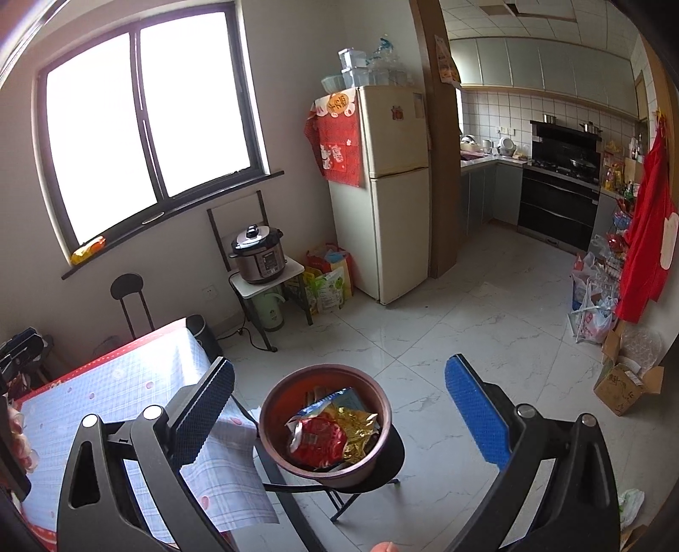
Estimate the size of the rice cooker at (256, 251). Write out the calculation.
Real span ~ 32.1 cm
Opposite edges: (254, 224), (259, 283)
Apparent span = sqrt((259 - 254)**2 + (283 - 224)**2) = 59 px
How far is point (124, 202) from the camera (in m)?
1.124
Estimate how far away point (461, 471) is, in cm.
78.6
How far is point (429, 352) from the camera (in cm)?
137.3
